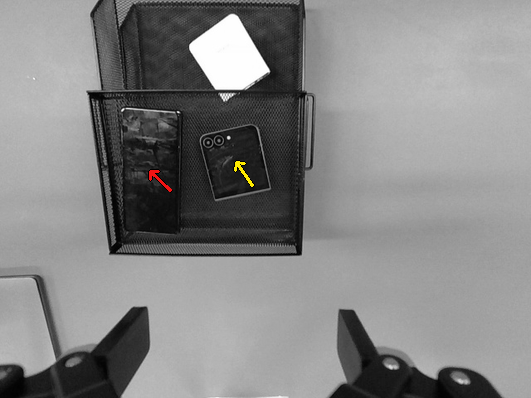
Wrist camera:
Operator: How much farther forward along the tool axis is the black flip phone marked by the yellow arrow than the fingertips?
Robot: 23.6 cm
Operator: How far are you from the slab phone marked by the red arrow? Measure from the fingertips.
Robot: 28.4 cm
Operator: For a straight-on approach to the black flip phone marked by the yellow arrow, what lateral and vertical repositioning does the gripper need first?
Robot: 2.5 cm to the left, 7.9 cm up
